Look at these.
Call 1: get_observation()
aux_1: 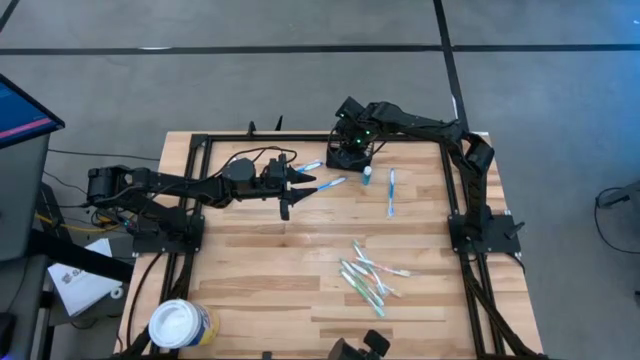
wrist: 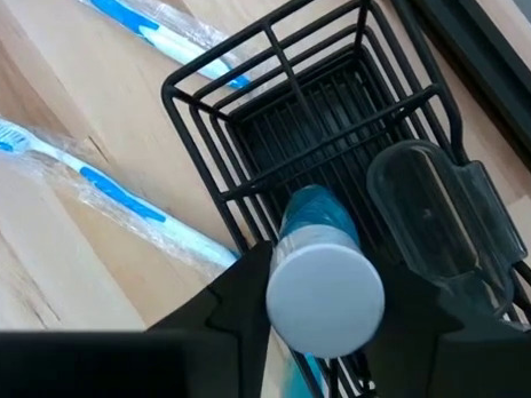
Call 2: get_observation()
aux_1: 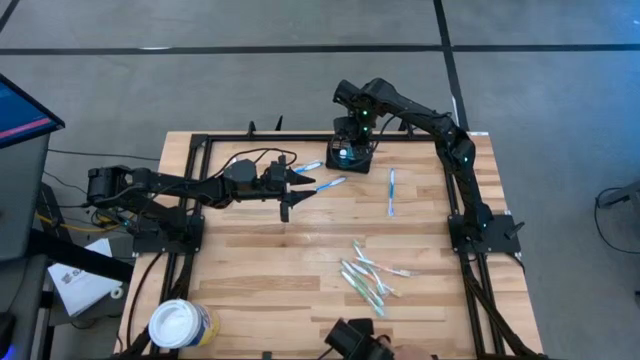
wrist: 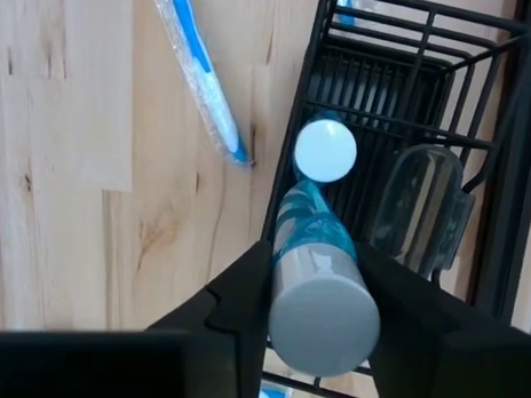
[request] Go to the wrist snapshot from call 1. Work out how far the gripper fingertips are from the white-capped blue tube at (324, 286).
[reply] Roughly 39 millimetres.
